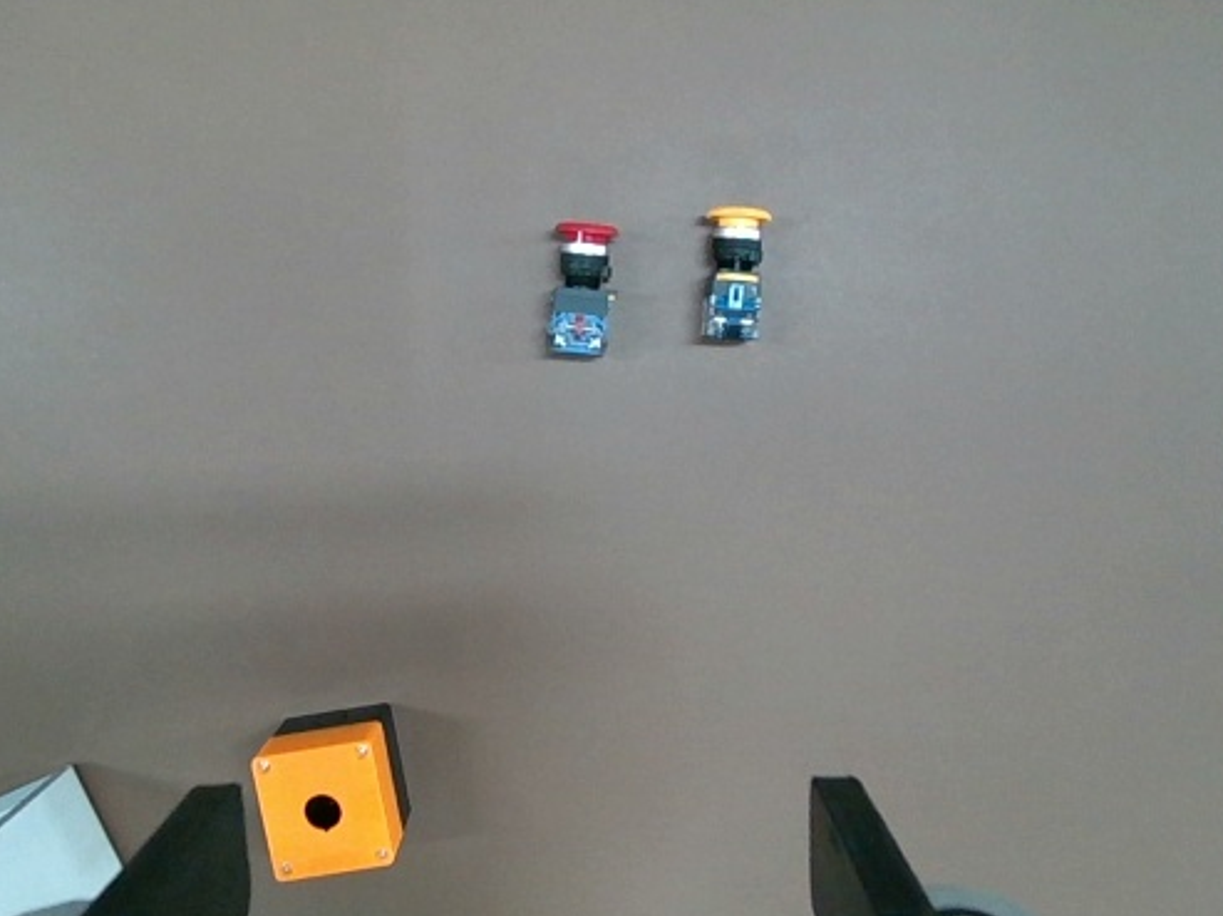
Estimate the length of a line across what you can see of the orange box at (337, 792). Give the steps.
Actual size ≈ 8.4 cm
Endpoints: (258, 806), (402, 782)
Size in pixels = √((402 − 258)² + (806 − 782)²) = 146 px
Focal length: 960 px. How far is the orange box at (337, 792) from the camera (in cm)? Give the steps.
Distance from the camera = focal length × actual size / size in pixels = 960 × 8.4 / 146 = 55.2 cm
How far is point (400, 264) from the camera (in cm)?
59.3
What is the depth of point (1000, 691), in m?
0.624
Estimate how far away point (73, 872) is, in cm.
57.8
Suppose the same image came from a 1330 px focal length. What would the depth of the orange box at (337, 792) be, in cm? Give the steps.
Distance from the camera = focal length × actual size / size in pixels = 1330 × 8.4 / 146 = 76.5 cm
